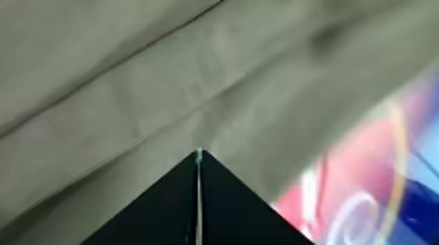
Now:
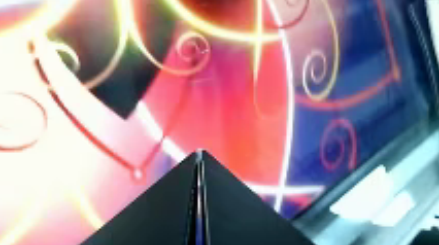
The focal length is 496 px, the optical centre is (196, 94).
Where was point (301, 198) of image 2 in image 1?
out of view
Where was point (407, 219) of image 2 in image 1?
out of view
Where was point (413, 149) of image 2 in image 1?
out of view
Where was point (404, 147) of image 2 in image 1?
out of view
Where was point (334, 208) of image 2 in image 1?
out of view
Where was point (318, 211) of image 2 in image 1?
out of view
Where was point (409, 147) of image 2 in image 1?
out of view
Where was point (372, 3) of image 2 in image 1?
out of view
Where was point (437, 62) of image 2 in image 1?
out of view
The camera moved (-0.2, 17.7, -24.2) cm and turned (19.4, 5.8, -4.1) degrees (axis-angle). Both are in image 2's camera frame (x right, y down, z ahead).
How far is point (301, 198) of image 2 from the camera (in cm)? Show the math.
Match in image 1: out of view, so can't triangulate
Estimated depth ≈ 57.4 cm
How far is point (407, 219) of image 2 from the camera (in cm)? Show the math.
Match in image 1: out of view, so can't triangulate
Estimated depth ≈ 72.4 cm
